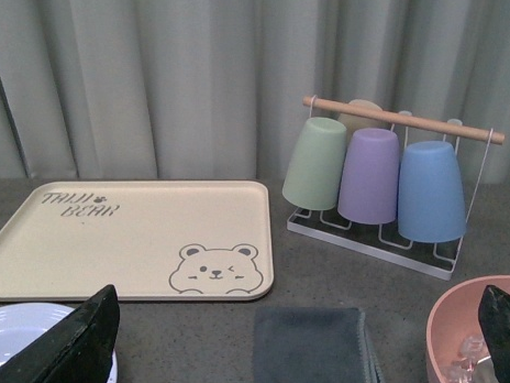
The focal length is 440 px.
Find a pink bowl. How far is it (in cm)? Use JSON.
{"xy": [453, 319], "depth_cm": 40.2}
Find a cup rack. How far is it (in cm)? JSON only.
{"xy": [379, 241], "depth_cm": 60.4}
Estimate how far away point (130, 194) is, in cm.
73.2
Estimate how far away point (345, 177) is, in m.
0.56
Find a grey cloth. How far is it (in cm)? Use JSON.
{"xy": [316, 365], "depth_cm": 42.7}
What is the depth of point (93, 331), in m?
0.09
